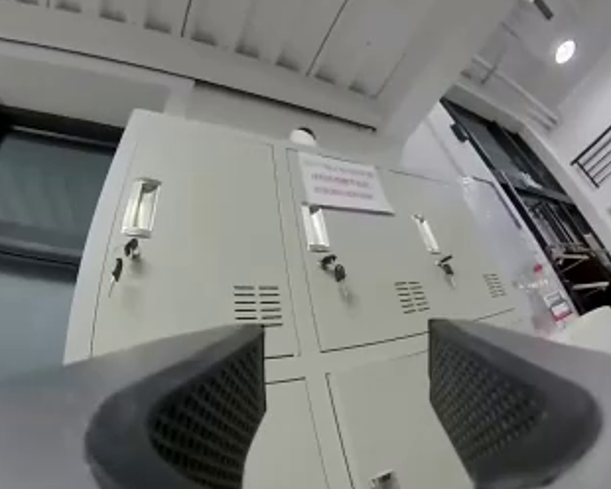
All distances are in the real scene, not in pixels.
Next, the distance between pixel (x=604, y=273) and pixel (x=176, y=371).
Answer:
2482 millimeters
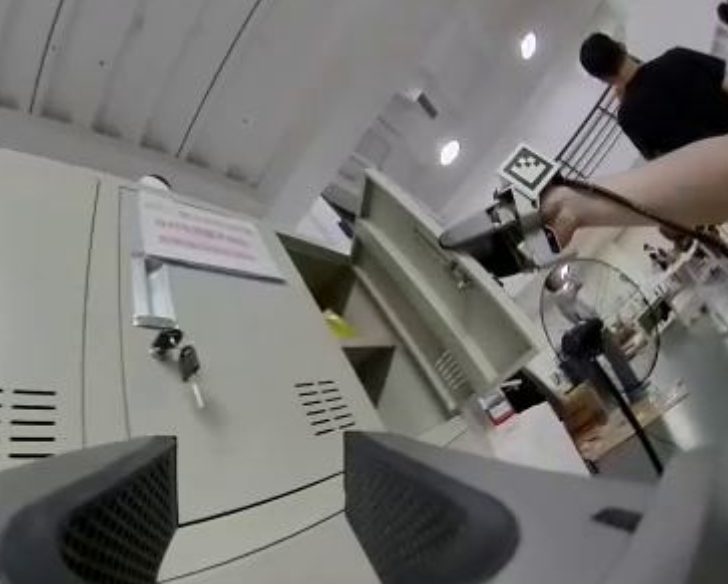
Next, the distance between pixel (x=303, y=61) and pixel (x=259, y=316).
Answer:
1477 millimeters
